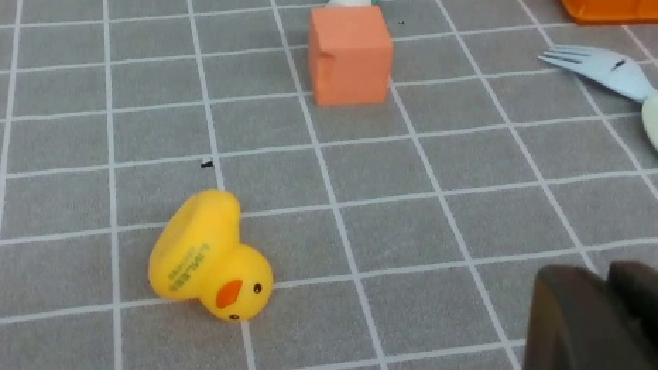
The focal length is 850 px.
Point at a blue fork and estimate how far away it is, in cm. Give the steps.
Pixel: (600, 71)
Edge pixels: (556, 46), (657, 90)
Apparent size = sqrt((657 - 556)**2 + (90 - 46)**2) = 110 px
True size ~ 5.9 cm
Distance = focal length * true size / apparent size = 850 * 5.9 / 110 = 45.6 cm
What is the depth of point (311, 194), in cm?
39.7
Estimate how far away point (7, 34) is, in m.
0.496
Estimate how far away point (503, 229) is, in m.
0.381
